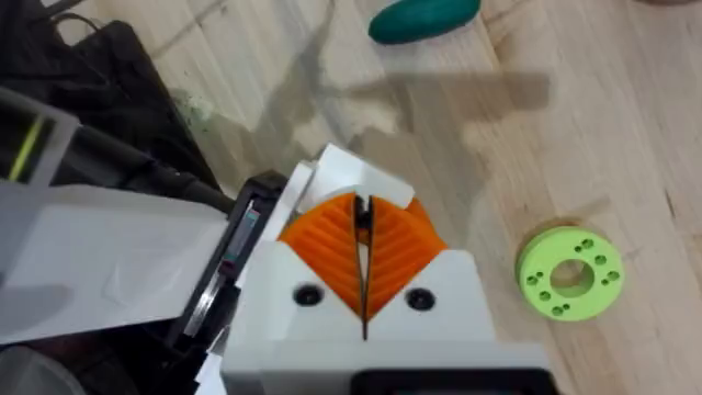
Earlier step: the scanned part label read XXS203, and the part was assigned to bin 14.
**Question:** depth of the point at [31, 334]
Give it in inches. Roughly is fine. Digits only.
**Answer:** 6

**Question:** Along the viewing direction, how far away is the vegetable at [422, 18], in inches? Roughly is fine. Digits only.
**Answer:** 12

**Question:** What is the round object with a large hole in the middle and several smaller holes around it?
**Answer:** It is a ring-shaped disc that looks like a plastic part.

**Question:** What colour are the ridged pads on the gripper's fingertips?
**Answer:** The ridged pads are orange.

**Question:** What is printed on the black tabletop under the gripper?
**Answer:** The tabletop is light wood, not black.

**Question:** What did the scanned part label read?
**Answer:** The scanned part label read XXS203.

